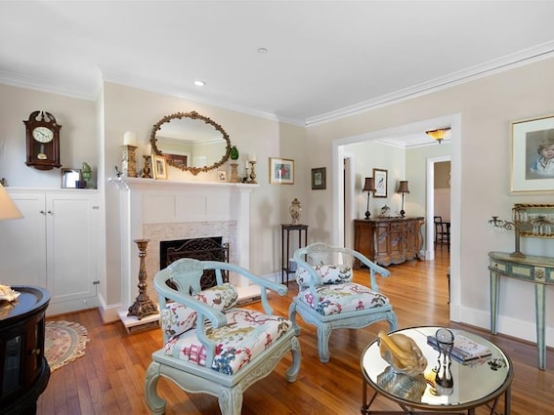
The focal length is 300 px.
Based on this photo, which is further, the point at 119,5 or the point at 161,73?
the point at 161,73

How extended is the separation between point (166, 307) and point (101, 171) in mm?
2080

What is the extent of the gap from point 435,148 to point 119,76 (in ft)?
18.9

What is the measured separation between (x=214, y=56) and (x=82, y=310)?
3110 millimetres

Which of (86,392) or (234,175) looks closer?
(86,392)

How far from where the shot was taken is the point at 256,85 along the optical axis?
131 inches

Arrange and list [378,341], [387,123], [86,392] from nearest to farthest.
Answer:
1. [378,341]
2. [86,392]
3. [387,123]

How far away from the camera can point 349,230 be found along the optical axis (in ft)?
18.0

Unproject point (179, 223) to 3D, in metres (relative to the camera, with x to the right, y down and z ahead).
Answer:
(-1.14, 0.18, 3.52)

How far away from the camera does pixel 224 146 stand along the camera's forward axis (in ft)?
12.8

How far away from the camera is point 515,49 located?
246 centimetres

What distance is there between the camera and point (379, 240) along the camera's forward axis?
5.24 meters

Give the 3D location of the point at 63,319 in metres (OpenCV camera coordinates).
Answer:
(-2.24, 1.18, 3.19)

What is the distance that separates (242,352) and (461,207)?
261 centimetres

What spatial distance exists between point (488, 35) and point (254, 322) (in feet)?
9.18

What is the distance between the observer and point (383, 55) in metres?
2.61

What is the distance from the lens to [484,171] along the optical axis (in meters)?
2.80

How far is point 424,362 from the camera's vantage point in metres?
1.39

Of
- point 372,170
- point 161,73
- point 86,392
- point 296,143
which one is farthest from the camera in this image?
point 372,170

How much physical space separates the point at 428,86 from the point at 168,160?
302cm

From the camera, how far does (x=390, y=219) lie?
5.44 metres

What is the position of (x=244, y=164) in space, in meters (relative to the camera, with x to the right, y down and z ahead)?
(-0.44, -0.60, 4.14)

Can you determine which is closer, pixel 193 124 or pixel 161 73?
pixel 161 73
